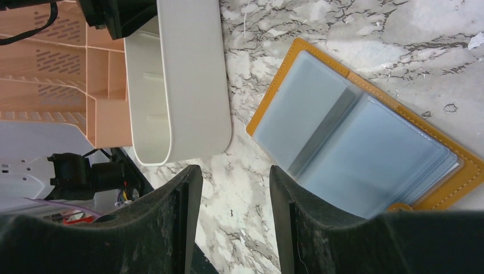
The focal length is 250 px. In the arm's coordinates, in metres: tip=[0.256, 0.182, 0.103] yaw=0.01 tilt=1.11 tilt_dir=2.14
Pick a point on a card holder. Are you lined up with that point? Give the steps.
Card holder: at (417, 170)
Spot straight below the gripper: (307, 160)
Error right in the image ≈ 0.077 m
Error up in the image ≈ -0.001 m
Image right, in the arm's axes = (cos(yaw), sin(yaw)) = (cos(0.01), sin(0.01)) = (1.000, 0.010)
Image up, in the arm's axes = (-sin(yaw), cos(yaw)) = (-0.010, 1.000)
Move = error right × image right + error up × image up = 0.077 × (1.000, 0.010) + (-0.001) × (-0.010, 1.000) = (0.077, 0.000) m
Goal = tip + move = (0.256, 0.182) + (0.077, 0.000) = (0.333, 0.182) m
Distance to move = √(0.077² + 0.000²) = 0.077 m
Lined up (within 0.02 m)? 0.077 ≥ 0.02, so no
